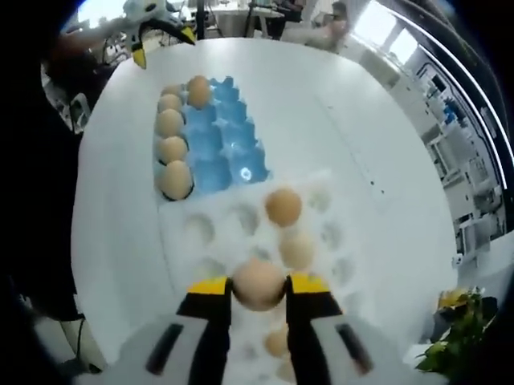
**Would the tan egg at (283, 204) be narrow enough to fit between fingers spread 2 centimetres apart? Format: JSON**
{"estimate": false}

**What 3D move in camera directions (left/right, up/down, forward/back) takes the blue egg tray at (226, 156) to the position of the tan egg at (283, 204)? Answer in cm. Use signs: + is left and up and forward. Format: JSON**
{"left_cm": -7, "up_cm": -6, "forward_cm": -2}

